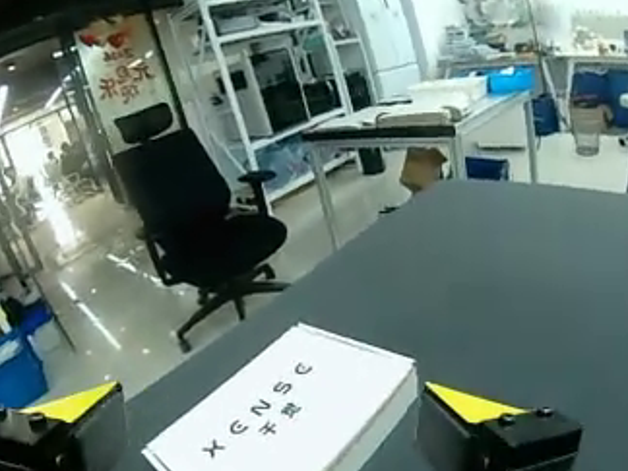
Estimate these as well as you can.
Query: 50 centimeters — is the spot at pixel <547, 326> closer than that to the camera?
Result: Yes.
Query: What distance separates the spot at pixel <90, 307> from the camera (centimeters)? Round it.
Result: 243 centimeters.
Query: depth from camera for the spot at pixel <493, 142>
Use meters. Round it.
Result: 3.38 meters.
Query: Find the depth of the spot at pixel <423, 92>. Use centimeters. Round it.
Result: 171 centimeters.
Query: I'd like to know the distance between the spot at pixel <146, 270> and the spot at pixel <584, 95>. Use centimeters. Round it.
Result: 427 centimeters.
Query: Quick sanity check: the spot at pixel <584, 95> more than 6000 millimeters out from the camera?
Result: No.
